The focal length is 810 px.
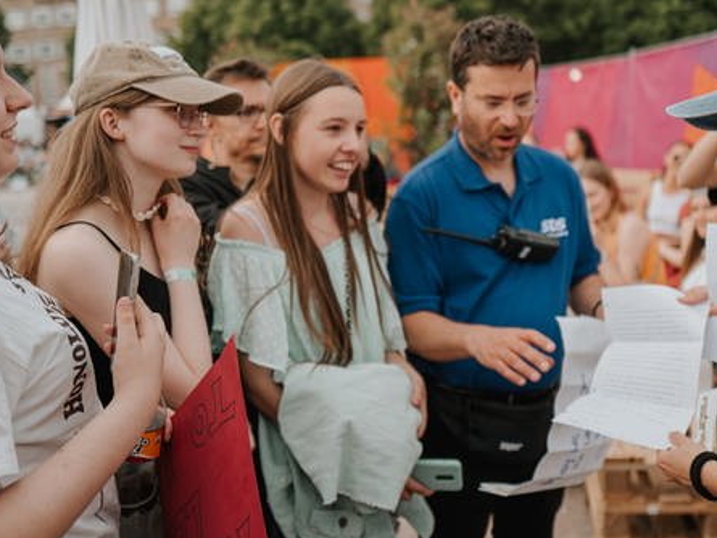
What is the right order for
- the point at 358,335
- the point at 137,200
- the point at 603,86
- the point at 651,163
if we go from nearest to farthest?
the point at 137,200
the point at 358,335
the point at 651,163
the point at 603,86

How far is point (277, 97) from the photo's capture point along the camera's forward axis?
2.31 meters

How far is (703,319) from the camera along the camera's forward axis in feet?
6.35

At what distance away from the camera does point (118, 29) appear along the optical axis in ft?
16.8

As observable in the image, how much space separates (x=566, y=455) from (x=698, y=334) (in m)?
0.56

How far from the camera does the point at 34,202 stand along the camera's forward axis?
189cm

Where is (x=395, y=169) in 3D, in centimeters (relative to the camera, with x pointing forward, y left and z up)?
(1793, -84, 219)

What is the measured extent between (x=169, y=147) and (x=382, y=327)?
795 mm

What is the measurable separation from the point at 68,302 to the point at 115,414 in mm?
436

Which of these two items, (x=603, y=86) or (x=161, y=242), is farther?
(x=603, y=86)

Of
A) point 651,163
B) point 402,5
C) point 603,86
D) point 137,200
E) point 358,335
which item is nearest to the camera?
point 137,200

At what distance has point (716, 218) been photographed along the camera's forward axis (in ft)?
10.3

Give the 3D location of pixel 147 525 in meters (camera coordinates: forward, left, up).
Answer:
(1.70, 0.43, -0.53)

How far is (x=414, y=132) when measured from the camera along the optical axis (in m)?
20.1

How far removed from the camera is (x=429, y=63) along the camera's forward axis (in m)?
20.4

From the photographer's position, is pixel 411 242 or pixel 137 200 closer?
pixel 137 200

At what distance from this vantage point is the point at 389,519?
7.02ft

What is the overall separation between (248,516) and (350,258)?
107cm

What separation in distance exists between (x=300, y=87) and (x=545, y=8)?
3352 cm

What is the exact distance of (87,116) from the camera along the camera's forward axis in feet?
5.99

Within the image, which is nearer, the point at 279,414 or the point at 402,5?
the point at 279,414

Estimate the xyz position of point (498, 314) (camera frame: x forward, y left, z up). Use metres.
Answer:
(2.46, -0.43, -0.14)

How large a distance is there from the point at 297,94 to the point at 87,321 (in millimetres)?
936
